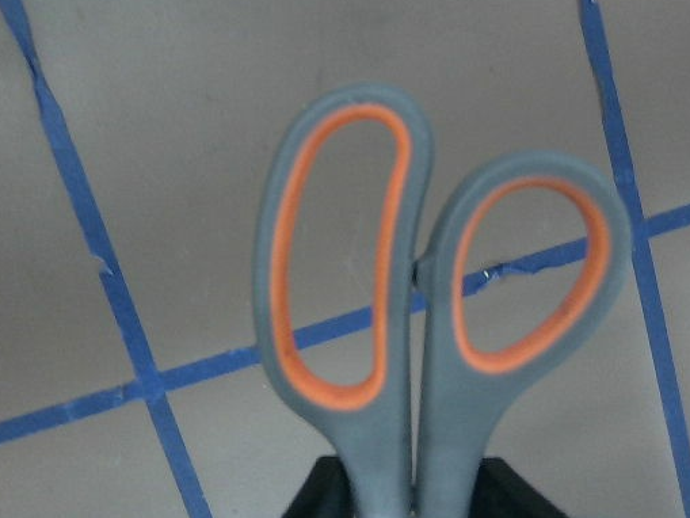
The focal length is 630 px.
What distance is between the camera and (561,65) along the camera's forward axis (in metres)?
0.283

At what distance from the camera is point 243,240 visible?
286mm

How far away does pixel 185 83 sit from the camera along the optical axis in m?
0.273

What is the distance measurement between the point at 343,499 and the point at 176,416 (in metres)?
0.176

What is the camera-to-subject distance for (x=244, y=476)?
0.303 meters

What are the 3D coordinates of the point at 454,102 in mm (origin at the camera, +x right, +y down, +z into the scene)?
(49, -70, 282)

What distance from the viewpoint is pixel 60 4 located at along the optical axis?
265mm

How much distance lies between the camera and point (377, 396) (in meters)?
0.136

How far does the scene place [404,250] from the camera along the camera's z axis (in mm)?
139

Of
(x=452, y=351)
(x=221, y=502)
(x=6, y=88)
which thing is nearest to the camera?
(x=452, y=351)

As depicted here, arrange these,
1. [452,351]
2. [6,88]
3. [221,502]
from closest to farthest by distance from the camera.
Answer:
[452,351], [6,88], [221,502]

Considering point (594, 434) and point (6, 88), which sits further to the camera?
point (594, 434)

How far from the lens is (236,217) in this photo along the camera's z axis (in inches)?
11.18

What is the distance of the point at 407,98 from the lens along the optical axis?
26.5 cm

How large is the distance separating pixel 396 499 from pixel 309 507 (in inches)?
0.86

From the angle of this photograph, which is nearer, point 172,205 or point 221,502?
point 172,205

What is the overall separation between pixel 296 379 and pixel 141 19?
0.194 m

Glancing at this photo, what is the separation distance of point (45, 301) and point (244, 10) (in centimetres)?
15.5

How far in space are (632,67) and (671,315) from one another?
12.1 centimetres

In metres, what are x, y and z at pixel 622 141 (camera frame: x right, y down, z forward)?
(0.129, -0.055, 0.290)

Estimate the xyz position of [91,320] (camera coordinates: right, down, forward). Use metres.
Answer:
(-0.114, 0.028, 0.287)

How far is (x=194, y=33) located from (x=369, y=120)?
8.3 centimetres

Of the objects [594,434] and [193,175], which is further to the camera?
[594,434]
